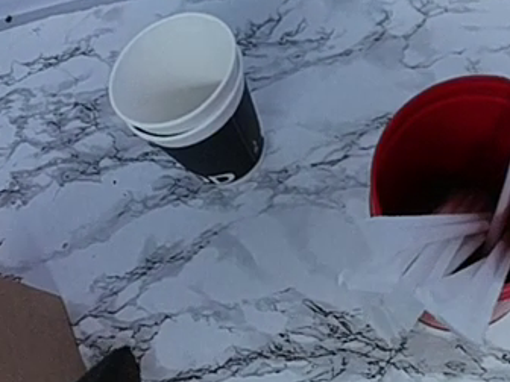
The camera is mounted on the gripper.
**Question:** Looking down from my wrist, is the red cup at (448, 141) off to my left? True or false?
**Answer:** false

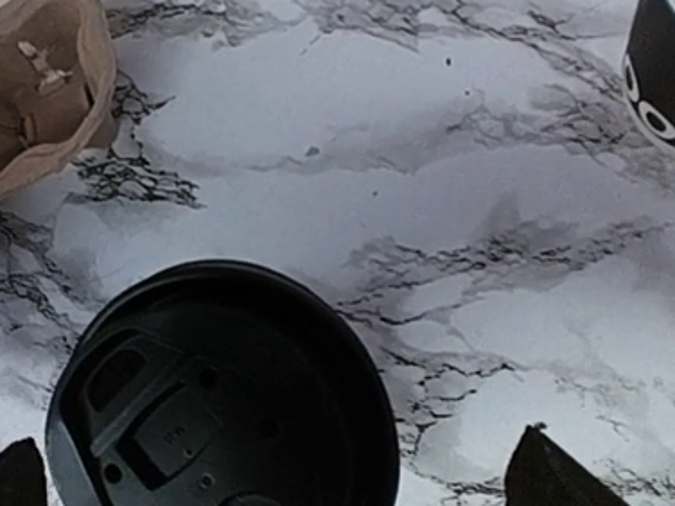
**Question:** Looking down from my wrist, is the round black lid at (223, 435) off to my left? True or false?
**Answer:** true

